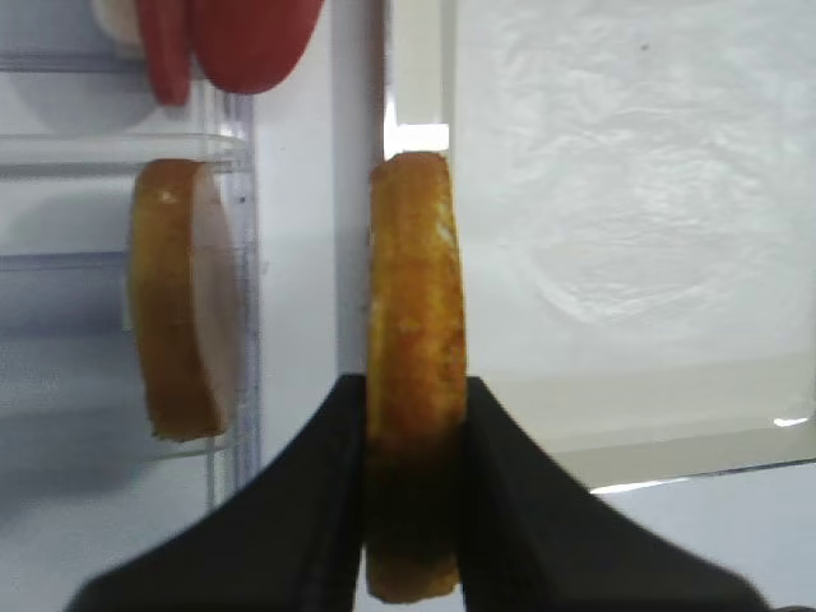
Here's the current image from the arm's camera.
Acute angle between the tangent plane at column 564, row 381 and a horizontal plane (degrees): 1
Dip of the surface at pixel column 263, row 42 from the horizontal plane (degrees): 37
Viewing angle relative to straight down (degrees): 14
